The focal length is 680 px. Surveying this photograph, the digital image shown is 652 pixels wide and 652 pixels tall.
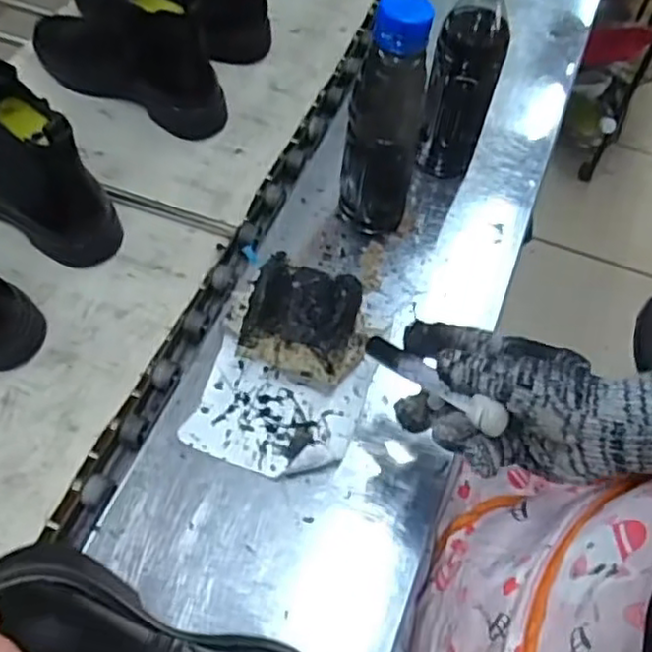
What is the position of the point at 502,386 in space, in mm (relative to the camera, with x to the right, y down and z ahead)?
(107, 37, 411)

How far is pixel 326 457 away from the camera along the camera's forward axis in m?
0.522

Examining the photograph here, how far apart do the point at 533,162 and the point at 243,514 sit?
0.462 metres

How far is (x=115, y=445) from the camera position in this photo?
575 mm

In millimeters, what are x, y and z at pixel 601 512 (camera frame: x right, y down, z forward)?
(164, 111, 400)

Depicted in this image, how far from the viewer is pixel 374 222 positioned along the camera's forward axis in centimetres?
63.2

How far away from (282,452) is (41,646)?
252 millimetres

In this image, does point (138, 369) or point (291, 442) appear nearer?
point (291, 442)

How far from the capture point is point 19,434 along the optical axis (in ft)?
1.865

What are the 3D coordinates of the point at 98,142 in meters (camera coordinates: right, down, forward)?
(-0.242, -0.196, 0.734)

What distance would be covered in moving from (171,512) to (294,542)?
9.4cm

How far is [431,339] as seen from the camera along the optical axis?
483mm

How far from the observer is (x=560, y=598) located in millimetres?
374

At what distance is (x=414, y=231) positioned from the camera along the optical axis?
0.650m

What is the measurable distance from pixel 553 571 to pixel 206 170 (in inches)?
20.37

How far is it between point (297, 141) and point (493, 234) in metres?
0.234

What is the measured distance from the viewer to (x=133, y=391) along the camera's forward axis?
1.898ft

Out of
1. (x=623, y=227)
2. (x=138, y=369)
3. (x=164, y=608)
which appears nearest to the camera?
(x=164, y=608)

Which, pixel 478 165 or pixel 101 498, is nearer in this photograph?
pixel 101 498

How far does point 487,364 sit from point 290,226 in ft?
0.943

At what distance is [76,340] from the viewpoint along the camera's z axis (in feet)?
1.999

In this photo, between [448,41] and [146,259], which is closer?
[448,41]

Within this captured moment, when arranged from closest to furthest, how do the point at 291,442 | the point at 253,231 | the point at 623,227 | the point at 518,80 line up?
the point at 291,442 < the point at 253,231 < the point at 518,80 < the point at 623,227
